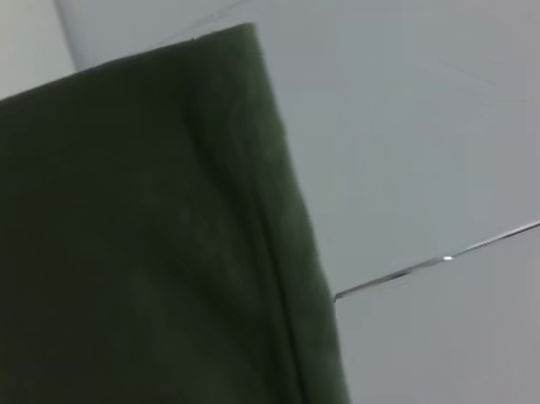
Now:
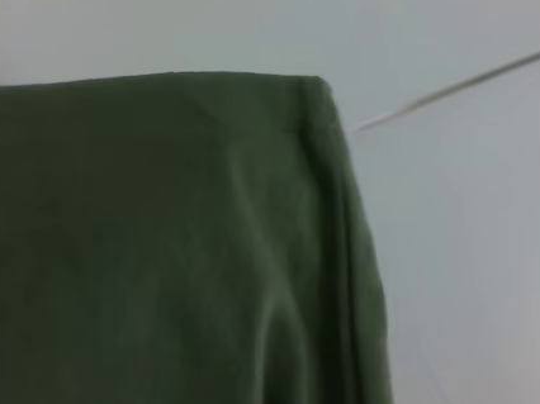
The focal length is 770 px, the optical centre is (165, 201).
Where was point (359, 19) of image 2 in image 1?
[425, 176]
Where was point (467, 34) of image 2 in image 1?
[521, 190]
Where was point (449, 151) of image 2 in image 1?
[510, 292]
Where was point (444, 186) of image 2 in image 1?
[506, 323]
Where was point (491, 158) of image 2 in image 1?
out of view
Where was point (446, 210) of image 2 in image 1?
[509, 345]
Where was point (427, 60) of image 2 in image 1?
[487, 212]
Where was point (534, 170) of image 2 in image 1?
out of view
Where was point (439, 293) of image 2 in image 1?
out of view
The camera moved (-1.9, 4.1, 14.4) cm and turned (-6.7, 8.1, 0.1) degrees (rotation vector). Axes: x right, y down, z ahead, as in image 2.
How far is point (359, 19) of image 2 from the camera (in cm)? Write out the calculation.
Match in image 1: (425, 176)
Lens distortion: small
Without the rotation = (425, 176) rotated by (6.7, -8.1, -0.1) degrees = (310, 87)
Parallax in y = 87 - 19 = 68 px
Pixels from centre = 87 - 201 = -114 px
Depth = (focal length · move down - pixels from centre · move ahead) / parallax = (770 · 4.1 - (-114) · 14.4) / 68 = (3157 - (-1641.6)) / 68 = 4798.6 / 68 = 70.6 cm
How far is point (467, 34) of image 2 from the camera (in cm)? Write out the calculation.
Match in image 1: (521, 190)
Lens distortion: small
Without the rotation = (521, 190) rotated by (6.7, -8.1, -0.1) degrees = (398, 102)
Parallax in x = 398 - 467 = -69 px
Pixels from centre = 398 - 165 = 233 px
Depth = (focal length · move right - pixels from centre · move ahead) / parallax = (770 · (-1.9) - 233 · 14.4) / (-69) = (-1463 - 3355.2) / (-69) = -4818.2 / (-69) = 69.8 cm
